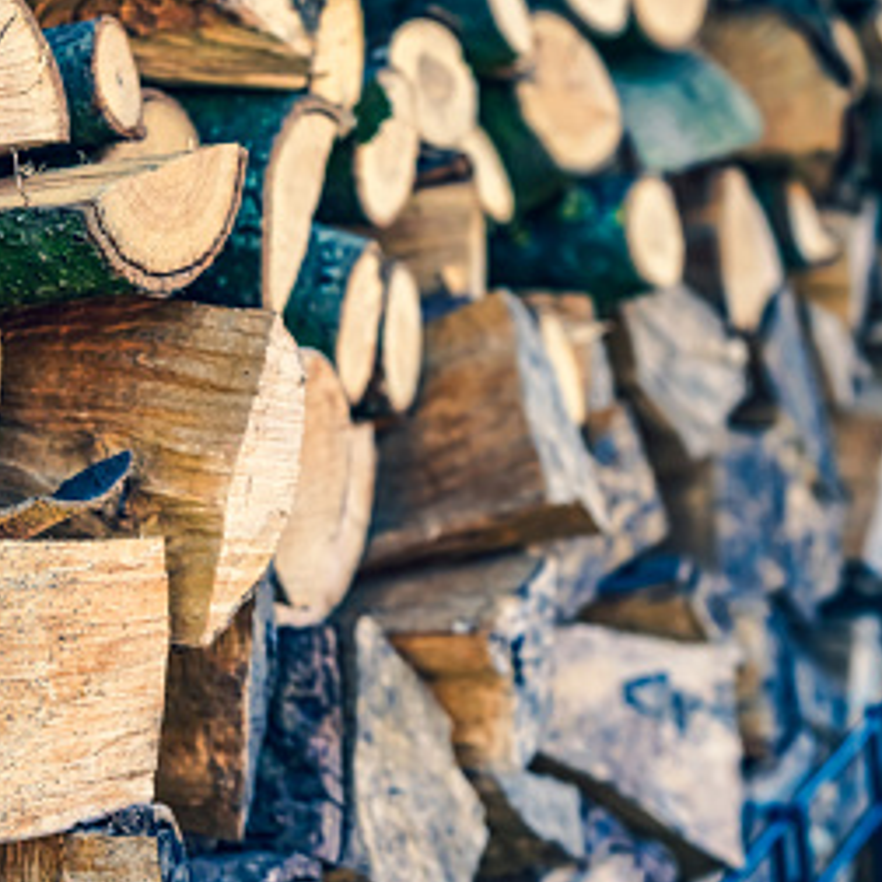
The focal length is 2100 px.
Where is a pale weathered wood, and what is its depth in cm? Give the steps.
Location: (173, 432)
Endpoints: (22, 316), (278, 537)
Apparent size = sqrt((278 - 22)**2 + (537 - 316)**2) = 338 px
Actual size ~ 18.5 cm
Depth = focal length * actual size / apparent size = 2100 * 18.5 / 338 = 114.9 cm
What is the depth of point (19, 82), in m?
1.093
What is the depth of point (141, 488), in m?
1.145
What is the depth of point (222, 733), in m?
1.177
